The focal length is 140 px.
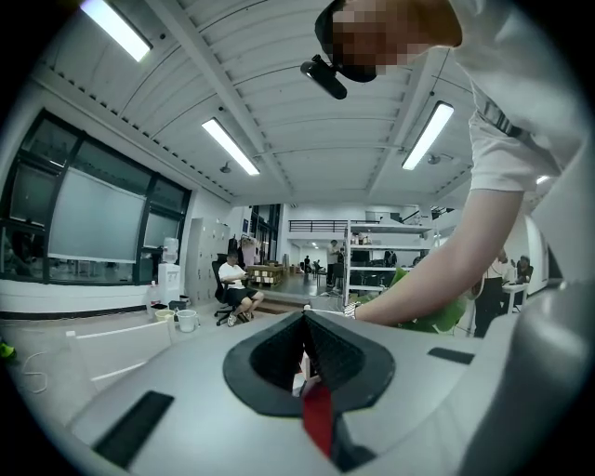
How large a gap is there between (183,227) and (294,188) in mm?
2799

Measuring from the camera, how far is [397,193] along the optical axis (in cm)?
297.3

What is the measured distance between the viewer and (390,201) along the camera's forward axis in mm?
3027

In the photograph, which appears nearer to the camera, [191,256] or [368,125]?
[368,125]

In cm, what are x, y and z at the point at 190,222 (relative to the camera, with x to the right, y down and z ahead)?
(-239.8, -41.5, 262.2)

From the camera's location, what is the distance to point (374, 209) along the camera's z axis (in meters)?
5.21

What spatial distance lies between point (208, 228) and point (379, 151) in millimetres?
3555

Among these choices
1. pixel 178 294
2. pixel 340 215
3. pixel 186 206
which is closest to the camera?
pixel 178 294

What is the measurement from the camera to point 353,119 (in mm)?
1403

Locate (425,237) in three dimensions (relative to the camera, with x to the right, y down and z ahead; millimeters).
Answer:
(2841, -89, 2537)

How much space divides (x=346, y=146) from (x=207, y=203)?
328.5 centimetres

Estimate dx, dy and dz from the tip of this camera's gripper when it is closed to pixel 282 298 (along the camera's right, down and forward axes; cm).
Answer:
(-40.0, 127.0, 297.1)

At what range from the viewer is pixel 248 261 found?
4297 millimetres

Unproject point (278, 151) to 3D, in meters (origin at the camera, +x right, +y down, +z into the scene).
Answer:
(-0.337, -1.470, 2.035)

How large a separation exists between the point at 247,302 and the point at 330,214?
4616mm

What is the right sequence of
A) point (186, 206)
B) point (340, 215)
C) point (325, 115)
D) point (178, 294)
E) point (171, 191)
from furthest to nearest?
point (340, 215) → point (186, 206) → point (171, 191) → point (178, 294) → point (325, 115)

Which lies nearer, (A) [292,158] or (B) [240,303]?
(B) [240,303]

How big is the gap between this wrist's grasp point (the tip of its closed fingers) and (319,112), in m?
2.09

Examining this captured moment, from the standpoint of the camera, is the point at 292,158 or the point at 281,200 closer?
the point at 292,158

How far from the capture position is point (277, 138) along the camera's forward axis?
184.9cm

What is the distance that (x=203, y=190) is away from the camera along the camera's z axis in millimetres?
2894

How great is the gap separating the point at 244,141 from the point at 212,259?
2425 mm

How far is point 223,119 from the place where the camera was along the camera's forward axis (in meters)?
1.40

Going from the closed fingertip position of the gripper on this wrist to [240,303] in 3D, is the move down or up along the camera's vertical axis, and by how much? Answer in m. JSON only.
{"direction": "down", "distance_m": 0.919}

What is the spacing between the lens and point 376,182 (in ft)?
8.11

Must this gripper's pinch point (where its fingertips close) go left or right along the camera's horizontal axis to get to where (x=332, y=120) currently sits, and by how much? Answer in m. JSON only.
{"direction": "right", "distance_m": 0.423}

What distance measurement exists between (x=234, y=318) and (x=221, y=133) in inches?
101.17
